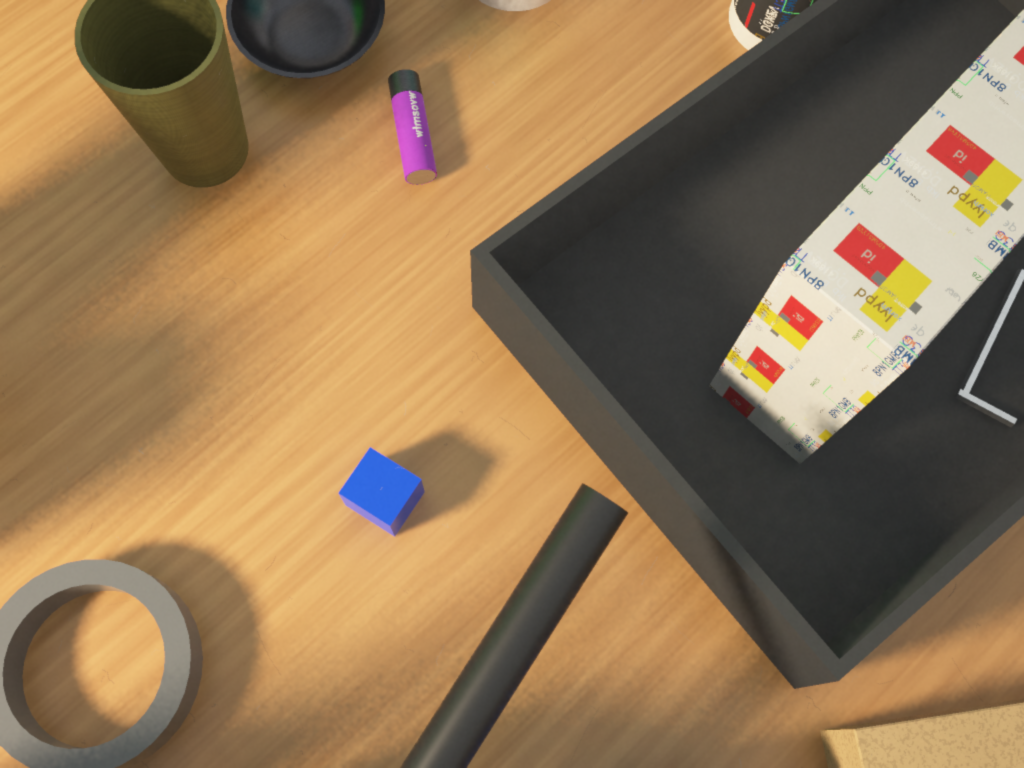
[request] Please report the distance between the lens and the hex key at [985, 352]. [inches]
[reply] Approx. 23.9 inches.
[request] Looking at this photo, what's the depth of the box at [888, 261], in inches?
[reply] Approx. 17.7 inches.
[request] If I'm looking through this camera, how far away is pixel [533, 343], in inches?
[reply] Approx. 22.0 inches.
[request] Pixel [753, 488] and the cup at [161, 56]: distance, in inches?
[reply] Approx. 15.3 inches.
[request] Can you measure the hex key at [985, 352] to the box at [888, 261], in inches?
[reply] Approx. 7.6 inches.
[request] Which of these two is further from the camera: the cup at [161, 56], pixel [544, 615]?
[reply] The cup at [161, 56].
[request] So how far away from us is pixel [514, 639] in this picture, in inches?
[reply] Approx. 17.1 inches.
